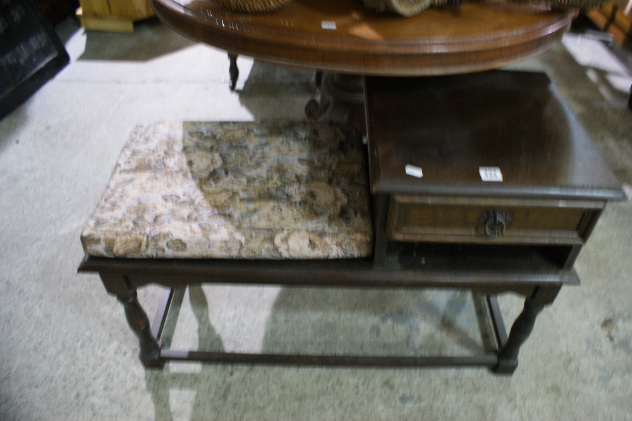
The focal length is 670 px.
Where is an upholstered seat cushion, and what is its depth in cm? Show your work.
Position in the image: (236, 193)
Endpoints: (99, 203), (367, 186)
Size in pixels = √((367 − 99)² + (203 − 186)²) = 269 px
True size ≈ 47.3 cm
Distance = focal length × true size / size in pixels = 670 × 47.3 / 269 = 117.8 cm
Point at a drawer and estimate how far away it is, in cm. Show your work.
Position in the image: (491, 220)
Endpoints: (388, 218), (595, 220)
Size in pixels = √((595 − 388)² + (220 − 218)²) = 207 px
True size ≈ 32.7 cm
Distance = focal length × true size / size in pixels = 670 × 32.7 / 207 = 105.8 cm
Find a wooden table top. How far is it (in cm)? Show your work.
Position in the image: (480, 139)
Endpoints: (366, 118), (607, 165)
Size in pixels = √((607 − 366)² + (165 − 118)²) = 246 px
True size ≈ 39.9 cm
Distance = focal length × true size / size in pixels = 670 × 39.9 / 246 = 108.7 cm
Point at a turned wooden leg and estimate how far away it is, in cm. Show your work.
Position in the image: (135, 318)
Endpoints: (114, 276), (158, 367)
Size in pixels = √((158 − 114)² + (367 − 276)²) = 101 px
True size ≈ 19.1 cm
Distance = focal length × true size / size in pixels = 670 × 19.1 / 101 = 126.7 cm
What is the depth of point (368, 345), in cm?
141.3
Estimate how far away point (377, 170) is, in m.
1.021
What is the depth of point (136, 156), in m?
1.256
